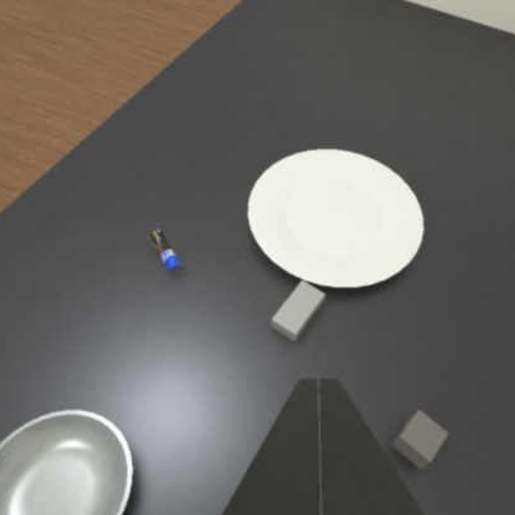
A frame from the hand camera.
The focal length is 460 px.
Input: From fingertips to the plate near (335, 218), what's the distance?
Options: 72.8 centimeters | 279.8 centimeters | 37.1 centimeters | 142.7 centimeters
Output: 37.1 centimeters
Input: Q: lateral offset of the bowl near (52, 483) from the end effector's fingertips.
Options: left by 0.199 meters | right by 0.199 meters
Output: left by 0.199 meters
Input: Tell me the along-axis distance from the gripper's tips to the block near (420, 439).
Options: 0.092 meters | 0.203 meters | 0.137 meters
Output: 0.203 meters
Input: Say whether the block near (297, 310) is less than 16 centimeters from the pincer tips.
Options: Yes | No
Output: No
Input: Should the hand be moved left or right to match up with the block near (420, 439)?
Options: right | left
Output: right
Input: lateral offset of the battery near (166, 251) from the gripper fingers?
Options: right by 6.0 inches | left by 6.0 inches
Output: left by 6.0 inches
